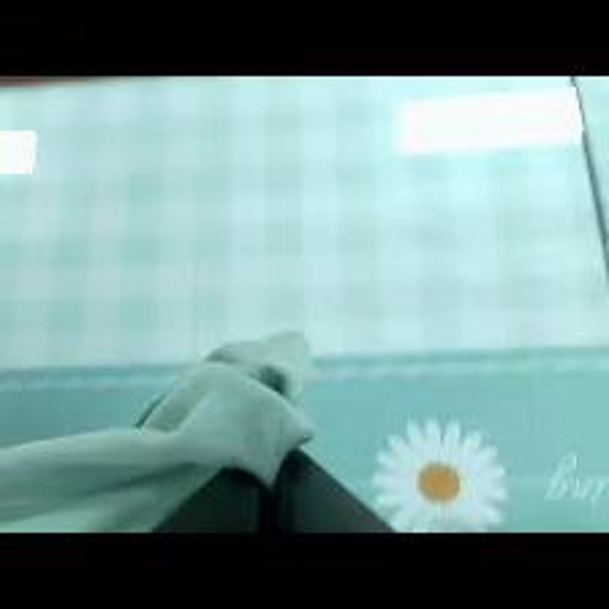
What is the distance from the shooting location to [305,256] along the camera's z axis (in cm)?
64.6

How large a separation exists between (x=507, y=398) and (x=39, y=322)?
47.4 cm

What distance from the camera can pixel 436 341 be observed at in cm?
59.8

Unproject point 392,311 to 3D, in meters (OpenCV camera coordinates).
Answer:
(0.127, -0.029, 0.614)

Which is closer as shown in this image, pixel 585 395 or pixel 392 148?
pixel 585 395

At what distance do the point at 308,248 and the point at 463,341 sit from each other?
181mm

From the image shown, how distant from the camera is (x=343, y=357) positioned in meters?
0.61

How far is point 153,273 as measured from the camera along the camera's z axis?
0.66m

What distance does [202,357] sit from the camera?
628mm

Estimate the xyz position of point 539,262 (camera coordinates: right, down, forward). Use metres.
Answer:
(0.269, -0.076, 0.610)

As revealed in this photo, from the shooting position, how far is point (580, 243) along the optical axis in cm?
61.2

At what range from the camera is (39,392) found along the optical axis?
638 millimetres

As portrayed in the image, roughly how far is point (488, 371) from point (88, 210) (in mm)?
454

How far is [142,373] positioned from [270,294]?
0.15 metres

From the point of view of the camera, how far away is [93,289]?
2.177 feet

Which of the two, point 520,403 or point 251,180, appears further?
point 251,180

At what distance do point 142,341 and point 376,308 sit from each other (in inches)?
9.42

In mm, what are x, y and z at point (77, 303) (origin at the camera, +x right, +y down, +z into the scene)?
(-198, -39, 662)

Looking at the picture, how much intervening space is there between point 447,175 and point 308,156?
0.15 metres

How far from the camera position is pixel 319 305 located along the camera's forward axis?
627mm
